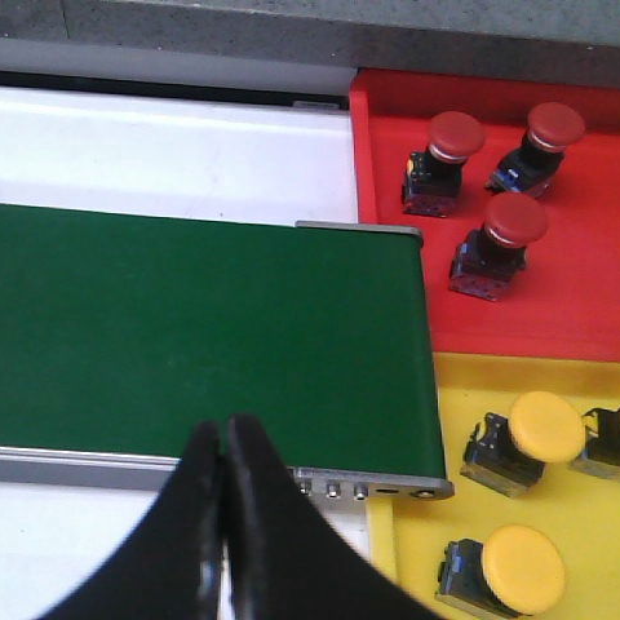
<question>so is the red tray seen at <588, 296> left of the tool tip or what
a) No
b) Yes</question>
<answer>a</answer>
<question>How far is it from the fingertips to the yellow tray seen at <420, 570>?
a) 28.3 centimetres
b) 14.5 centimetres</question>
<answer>a</answer>
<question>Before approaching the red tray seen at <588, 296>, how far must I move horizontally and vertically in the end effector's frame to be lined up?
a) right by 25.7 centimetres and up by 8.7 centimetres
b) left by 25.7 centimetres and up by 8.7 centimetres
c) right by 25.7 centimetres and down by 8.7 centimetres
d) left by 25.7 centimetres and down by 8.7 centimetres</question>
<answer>c</answer>
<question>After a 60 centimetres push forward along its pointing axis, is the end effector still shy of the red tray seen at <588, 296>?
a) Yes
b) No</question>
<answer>b</answer>
